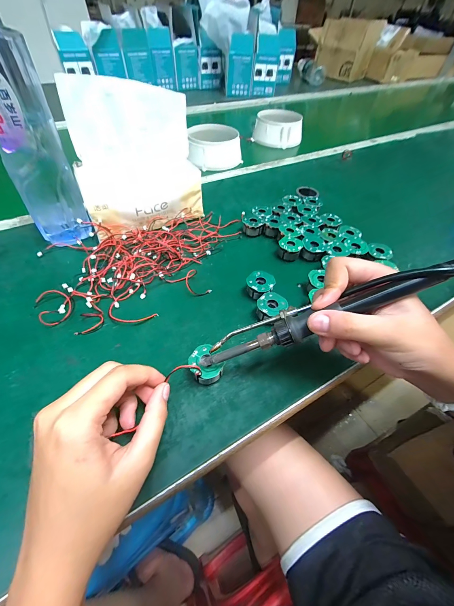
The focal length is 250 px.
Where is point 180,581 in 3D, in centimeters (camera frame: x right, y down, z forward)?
(-9.7, 57.8, 51.5)

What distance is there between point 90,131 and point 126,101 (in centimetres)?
5.6

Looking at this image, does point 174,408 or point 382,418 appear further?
point 382,418

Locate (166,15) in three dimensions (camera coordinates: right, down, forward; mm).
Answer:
(-193, -924, 799)

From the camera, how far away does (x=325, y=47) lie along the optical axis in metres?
1.165

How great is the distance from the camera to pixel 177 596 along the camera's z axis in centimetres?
49.1

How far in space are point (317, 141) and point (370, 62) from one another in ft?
1.341

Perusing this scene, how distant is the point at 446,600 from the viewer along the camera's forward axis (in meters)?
0.252

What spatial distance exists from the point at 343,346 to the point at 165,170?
0.309m

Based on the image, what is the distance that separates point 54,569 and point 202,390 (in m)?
0.130

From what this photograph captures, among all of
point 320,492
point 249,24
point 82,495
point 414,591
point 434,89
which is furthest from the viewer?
point 434,89

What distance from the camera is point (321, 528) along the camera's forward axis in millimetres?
306

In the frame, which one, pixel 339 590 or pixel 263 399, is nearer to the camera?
pixel 263 399

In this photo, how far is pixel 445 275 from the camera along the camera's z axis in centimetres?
16.1

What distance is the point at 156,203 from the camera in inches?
13.47

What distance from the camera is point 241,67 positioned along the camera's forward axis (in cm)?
86.1

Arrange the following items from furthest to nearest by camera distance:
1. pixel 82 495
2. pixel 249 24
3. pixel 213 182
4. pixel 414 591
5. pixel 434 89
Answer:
pixel 434 89 → pixel 249 24 → pixel 213 182 → pixel 414 591 → pixel 82 495

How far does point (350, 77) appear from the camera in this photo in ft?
3.909

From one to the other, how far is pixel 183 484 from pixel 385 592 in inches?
10.15

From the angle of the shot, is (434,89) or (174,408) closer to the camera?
(174,408)

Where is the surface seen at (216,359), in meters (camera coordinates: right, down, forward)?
(-0.009, 0.047, 0.204)

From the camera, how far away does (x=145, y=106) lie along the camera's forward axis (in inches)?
11.91

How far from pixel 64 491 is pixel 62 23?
3.934 ft
